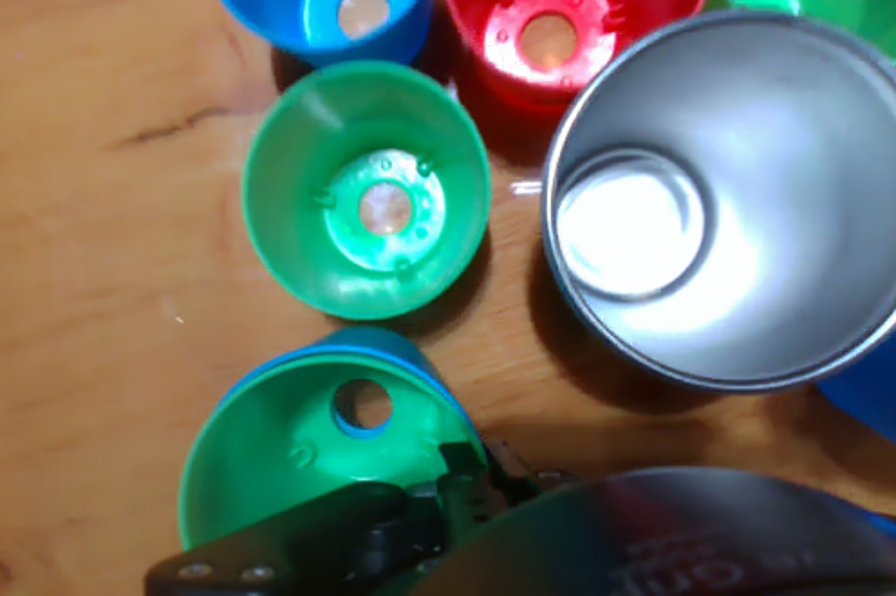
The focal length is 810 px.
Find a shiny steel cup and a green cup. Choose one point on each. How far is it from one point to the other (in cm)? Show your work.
Shiny steel cup: at (723, 199), depth ≈ 31.2 cm
Green cup: at (367, 170), depth ≈ 33.7 cm
Difference in the image plane ≈ 13.5 cm
Depth difference = 33.7 - 31.2 = 2.5 cm
Total distance = √(difference in the image plane² + depth difference²) = √(13.5² + 2.5²) = 13.7 cm
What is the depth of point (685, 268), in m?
0.323
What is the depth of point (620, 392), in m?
0.332
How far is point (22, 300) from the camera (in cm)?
36.1
